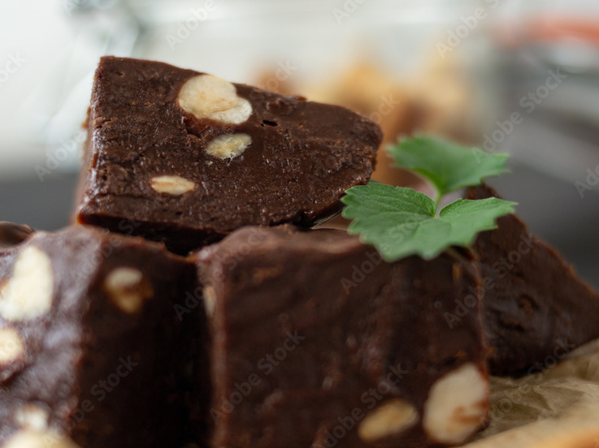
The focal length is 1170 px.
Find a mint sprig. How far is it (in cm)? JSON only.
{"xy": [418, 210], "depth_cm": 14.3}
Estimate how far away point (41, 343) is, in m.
0.131
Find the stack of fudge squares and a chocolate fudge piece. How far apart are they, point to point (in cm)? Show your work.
Stack of fudge squares: pixel (231, 295), depth ≈ 12.8 cm
Chocolate fudge piece: pixel (211, 154), depth ≈ 14.8 cm
Gap in the image plane ≈ 1.8 cm
Depth gap = 14.8 − 12.8 = 2.0 cm
Straight-line distance = √(gap in the image plane² + depth gap²) = √(1.8² + 2.0²) = 2.7 cm
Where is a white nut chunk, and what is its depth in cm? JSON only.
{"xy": [456, 405], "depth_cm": 13.7}
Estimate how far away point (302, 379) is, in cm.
13.1
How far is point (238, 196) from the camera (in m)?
0.146
